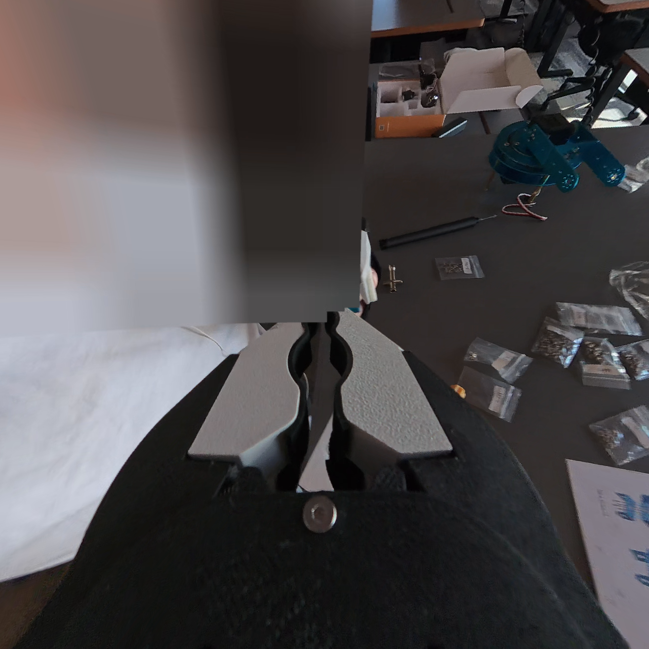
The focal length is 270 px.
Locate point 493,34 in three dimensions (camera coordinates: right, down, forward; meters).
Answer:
(2.003, -3.431, 3.223)

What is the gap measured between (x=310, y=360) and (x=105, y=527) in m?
0.074

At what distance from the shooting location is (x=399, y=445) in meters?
0.066

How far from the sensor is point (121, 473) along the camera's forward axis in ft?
0.199

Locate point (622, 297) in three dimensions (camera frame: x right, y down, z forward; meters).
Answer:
(0.388, -0.035, 0.355)

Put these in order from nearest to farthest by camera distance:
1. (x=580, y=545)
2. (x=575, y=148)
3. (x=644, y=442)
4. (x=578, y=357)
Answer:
(x=580, y=545), (x=644, y=442), (x=578, y=357), (x=575, y=148)

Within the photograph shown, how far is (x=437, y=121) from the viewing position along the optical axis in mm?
1156

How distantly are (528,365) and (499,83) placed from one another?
1543 mm

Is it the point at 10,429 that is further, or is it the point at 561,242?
the point at 561,242

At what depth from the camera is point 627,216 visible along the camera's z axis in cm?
41.5

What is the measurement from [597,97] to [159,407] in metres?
3.255

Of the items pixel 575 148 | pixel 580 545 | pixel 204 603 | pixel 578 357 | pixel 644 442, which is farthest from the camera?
pixel 575 148

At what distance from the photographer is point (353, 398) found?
0.258ft

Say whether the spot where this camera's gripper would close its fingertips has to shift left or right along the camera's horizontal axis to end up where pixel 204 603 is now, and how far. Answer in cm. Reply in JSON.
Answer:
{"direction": "left", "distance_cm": 1.6}

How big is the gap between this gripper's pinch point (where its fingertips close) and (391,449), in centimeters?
10.0

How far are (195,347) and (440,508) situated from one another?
281 millimetres

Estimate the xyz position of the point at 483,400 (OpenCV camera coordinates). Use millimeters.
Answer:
(183, 87, 313)

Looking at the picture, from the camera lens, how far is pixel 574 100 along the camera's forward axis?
95.13 inches

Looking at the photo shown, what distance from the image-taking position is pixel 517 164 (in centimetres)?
40.2

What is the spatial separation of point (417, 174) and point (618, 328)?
38.5 centimetres

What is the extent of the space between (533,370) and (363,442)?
0.350 m

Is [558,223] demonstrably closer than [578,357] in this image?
No

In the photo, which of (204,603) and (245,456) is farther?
(245,456)

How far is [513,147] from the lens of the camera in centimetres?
40.7

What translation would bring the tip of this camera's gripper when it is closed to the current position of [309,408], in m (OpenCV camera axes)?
(-0.017, 0.114, 0.175)

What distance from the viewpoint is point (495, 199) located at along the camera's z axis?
462 millimetres

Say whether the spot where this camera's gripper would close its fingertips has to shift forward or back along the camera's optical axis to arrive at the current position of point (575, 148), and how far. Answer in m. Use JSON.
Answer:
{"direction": "forward", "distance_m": 0.198}
